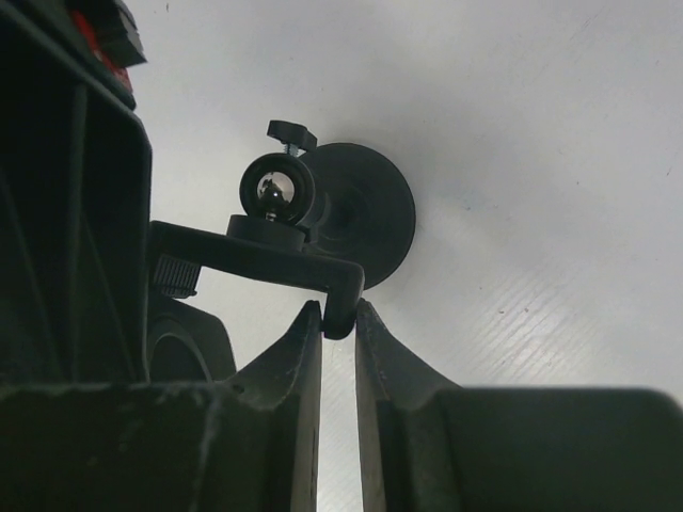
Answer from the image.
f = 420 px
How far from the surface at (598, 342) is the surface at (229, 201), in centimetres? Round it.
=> Roughly 30 centimetres.
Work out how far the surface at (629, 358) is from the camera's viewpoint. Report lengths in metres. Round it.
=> It's about 0.27 metres away.
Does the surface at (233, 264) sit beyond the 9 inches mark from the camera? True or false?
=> false
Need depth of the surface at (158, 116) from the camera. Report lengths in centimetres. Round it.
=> Around 38 centimetres.
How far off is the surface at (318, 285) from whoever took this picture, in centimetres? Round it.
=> It's 13 centimetres away.
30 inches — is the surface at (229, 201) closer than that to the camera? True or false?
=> true
